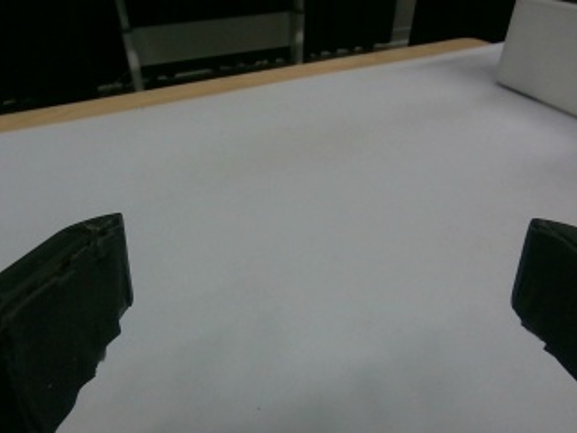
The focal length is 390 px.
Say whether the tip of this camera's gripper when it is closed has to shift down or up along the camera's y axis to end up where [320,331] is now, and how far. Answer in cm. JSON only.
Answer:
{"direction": "down", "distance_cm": 4.9}

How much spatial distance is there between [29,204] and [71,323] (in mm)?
248

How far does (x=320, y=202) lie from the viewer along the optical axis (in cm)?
27.7

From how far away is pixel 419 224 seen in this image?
0.26 metres

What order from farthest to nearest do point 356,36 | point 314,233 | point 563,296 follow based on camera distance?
point 356,36, point 314,233, point 563,296

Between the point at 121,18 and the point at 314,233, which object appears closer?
the point at 314,233

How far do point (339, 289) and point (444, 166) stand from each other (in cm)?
16.2

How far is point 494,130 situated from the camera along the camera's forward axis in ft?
1.22

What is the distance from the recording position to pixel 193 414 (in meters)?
0.16

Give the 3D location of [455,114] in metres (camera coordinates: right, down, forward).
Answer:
(0.168, -0.103, 0.395)

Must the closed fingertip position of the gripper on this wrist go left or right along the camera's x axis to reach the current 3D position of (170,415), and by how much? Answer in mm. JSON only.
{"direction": "left", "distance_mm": 57}

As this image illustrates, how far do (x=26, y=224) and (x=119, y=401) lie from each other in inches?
5.93

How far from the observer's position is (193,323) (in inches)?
7.71

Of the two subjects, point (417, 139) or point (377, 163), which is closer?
point (377, 163)

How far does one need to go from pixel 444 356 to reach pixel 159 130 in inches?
11.60

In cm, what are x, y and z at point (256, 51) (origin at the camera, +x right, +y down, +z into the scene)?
(-14.8, -77.2, 182.7)

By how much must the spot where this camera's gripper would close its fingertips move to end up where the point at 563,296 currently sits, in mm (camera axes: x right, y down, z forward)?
(45, 8, -38)

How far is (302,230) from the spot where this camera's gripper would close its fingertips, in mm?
140

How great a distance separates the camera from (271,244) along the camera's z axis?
243 millimetres

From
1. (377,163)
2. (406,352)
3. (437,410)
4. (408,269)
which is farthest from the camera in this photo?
(377,163)

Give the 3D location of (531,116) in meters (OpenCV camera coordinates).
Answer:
(0.245, -0.101, 0.395)

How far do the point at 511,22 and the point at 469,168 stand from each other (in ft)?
0.73

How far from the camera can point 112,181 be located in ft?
0.96

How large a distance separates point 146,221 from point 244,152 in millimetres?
107

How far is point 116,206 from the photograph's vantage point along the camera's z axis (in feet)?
0.88

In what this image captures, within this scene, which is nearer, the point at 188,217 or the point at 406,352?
the point at 406,352

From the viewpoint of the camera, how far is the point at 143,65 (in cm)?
163.2
